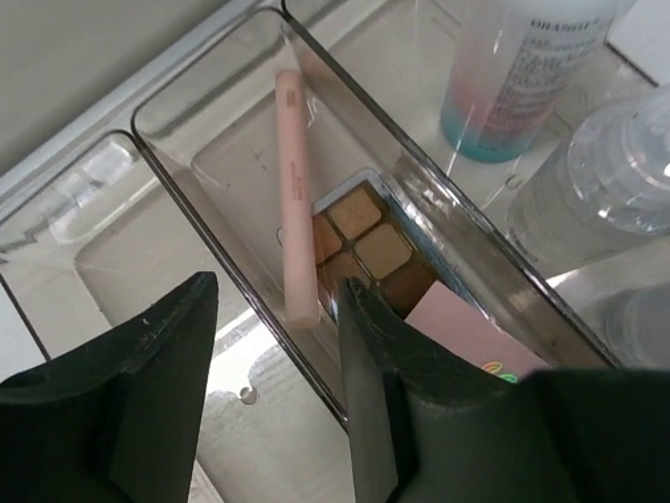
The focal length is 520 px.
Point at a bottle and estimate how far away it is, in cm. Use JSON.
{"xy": [636, 178], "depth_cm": 12.5}
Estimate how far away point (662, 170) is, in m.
0.12
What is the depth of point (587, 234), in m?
0.15
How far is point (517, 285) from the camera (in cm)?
19.2
